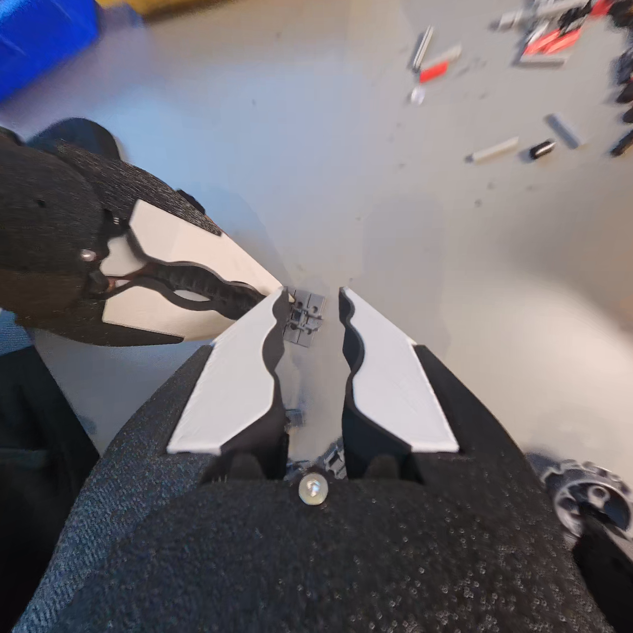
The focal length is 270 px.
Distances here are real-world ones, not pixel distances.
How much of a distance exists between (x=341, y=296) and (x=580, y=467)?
0.478 feet

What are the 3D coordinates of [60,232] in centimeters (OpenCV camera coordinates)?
(-11.5, -3.8, 11.9)

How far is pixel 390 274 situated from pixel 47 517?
31.3 cm

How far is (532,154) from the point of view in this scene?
0.499 ft

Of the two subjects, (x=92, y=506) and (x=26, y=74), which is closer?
(x=92, y=506)

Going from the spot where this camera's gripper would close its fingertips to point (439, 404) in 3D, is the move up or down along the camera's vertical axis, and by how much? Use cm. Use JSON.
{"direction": "down", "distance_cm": 3.9}

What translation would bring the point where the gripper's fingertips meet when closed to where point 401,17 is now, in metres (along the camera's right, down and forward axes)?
(0.057, -0.185, 0.025)

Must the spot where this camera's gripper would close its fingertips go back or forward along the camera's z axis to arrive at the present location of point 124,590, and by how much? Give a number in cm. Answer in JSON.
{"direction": "back", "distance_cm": 11.3}

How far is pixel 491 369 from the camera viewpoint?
0.523 feet

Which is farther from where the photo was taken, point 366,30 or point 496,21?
point 366,30

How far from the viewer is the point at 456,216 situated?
0.547ft

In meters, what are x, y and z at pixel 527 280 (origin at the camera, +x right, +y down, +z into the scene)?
(0.124, -0.021, 0.155)

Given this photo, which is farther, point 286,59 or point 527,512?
point 286,59

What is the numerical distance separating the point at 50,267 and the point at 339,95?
205 millimetres

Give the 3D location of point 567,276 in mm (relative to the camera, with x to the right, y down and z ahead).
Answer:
(142, -23, 150)

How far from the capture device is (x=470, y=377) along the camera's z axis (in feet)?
0.533

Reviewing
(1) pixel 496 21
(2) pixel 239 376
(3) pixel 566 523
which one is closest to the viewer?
(2) pixel 239 376

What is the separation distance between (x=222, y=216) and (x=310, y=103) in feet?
0.349

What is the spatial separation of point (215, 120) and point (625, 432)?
1.120 ft

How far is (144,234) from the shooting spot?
5.30 inches

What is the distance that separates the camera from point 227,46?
0.708 ft

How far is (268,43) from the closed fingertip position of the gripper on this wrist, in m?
0.208

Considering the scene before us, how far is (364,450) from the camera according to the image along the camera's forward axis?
7.4 centimetres

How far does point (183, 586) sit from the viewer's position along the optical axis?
0.040 meters

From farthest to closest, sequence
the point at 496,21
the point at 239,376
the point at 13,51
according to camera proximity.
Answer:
the point at 13,51
the point at 496,21
the point at 239,376

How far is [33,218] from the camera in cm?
11.4

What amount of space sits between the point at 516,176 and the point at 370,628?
0.208 metres
